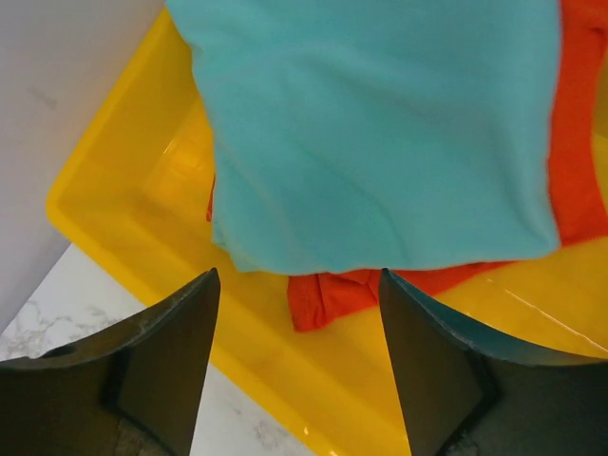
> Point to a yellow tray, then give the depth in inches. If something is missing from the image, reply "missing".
(142, 218), 11 inches
